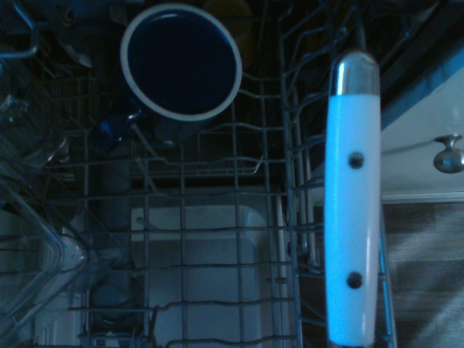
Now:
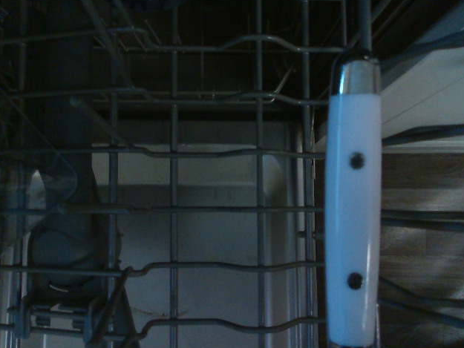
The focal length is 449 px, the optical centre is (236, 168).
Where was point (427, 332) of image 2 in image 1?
out of view
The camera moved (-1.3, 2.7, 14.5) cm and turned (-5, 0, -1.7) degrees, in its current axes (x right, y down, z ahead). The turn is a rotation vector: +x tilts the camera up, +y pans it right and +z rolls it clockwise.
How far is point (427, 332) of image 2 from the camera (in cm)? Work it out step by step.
In image 1: out of view, so can't triangulate
Estimated depth: about 83.0 cm
